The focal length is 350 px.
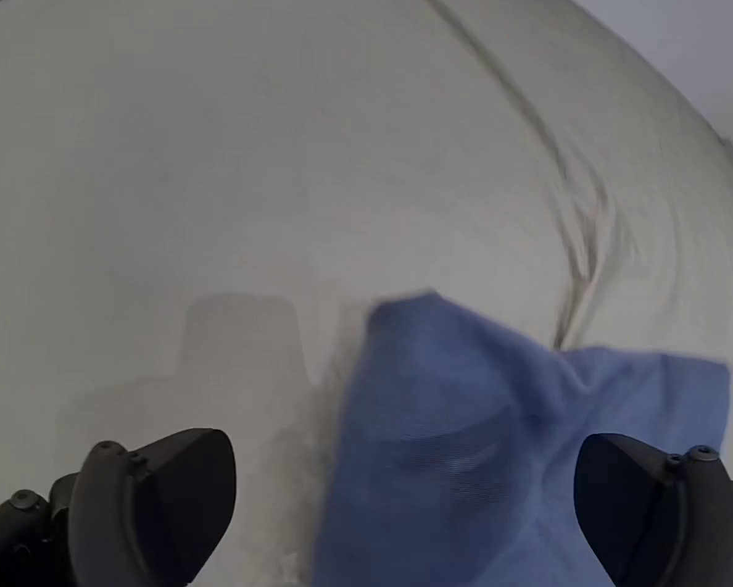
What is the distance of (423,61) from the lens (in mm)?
277

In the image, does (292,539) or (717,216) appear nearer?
(292,539)

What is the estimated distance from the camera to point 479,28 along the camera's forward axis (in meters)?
0.35

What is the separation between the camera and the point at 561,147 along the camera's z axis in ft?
0.92

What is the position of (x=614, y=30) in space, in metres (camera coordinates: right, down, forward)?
(0.788, -0.861, 0.726)

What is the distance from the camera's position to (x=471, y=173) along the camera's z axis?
0.23 m

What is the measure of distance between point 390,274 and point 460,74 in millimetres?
234

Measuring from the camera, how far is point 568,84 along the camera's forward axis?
1.173 feet

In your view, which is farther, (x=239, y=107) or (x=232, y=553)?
(x=239, y=107)

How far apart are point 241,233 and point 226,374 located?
0.07m

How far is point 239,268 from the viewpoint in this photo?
0.17m

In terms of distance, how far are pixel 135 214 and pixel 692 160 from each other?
2.735 feet

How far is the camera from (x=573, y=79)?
0.38 m

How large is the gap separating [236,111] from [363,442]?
20.9 cm

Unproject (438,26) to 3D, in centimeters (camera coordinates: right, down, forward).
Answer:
(7.5, -30.5, 31.9)

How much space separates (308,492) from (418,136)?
0.23 m

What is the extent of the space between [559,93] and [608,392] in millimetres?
351

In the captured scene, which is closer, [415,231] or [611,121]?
[415,231]

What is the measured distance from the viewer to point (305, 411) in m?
0.15

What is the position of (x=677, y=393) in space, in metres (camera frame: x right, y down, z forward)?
(0.247, 0.089, 0.202)

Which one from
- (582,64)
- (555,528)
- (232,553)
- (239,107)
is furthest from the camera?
(582,64)

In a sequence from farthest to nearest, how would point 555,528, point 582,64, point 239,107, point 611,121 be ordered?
point 582,64, point 611,121, point 239,107, point 555,528

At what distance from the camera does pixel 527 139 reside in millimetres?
268
